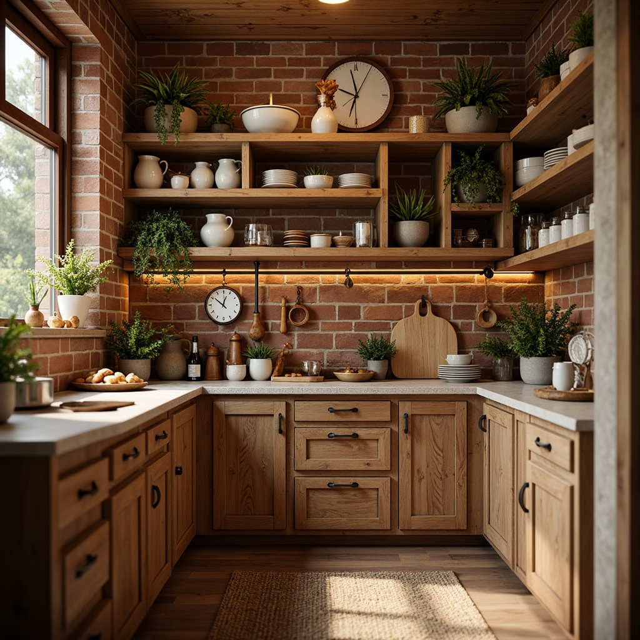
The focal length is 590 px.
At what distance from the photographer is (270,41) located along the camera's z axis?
145 inches

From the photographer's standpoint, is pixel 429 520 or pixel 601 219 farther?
pixel 429 520

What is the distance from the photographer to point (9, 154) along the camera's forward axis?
102 inches

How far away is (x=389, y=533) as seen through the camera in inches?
121

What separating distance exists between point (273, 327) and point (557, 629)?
2189 mm

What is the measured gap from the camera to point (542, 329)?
10.2ft

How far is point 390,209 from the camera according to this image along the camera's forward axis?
359 cm

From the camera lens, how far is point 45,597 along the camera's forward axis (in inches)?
57.3

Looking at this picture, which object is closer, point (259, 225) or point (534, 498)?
point (534, 498)

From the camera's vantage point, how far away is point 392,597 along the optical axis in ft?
8.18

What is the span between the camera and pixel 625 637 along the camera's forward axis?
1.58 m

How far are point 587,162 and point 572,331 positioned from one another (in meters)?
1.00

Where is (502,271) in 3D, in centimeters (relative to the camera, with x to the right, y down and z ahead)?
(111, -30, 361)

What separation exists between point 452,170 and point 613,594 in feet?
7.72

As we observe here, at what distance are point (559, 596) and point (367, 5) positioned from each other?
9.95 ft

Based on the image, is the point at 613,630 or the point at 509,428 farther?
the point at 509,428

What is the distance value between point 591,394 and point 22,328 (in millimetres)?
2075

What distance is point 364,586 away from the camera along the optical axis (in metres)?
2.60

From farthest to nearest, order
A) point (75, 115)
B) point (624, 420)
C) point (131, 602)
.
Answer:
point (75, 115)
point (131, 602)
point (624, 420)

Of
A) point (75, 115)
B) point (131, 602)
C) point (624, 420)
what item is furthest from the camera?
point (75, 115)

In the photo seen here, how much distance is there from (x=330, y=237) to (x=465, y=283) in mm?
921

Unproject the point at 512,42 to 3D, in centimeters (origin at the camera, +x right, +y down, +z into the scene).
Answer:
(120, -173, 369)

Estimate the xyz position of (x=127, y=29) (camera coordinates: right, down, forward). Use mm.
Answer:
(-1146, -1731, 3531)
